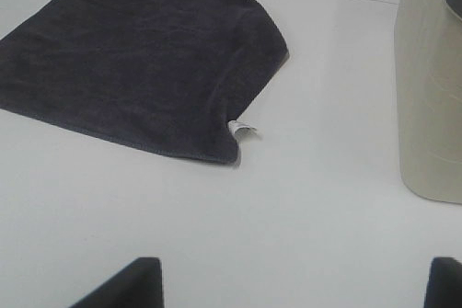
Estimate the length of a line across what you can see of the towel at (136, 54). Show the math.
True size ≈ 31.8 cm
Opposite edges: (21, 24), (263, 87)
Size in the image = √((263 − 21)² + (87 − 24)²) = 250 px
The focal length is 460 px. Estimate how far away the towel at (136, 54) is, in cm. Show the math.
Distance from the camera = focal length × true size ÷ size in the image = 460 × 31.8 ÷ 250 = 58.5 cm
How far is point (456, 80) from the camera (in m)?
0.342
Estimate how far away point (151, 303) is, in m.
0.110
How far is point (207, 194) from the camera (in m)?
0.438
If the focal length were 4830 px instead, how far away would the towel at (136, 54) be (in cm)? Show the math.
Distance from the camera = focal length × true size ÷ size in the image = 4830 × 31.8 ÷ 250 = 614.4 cm
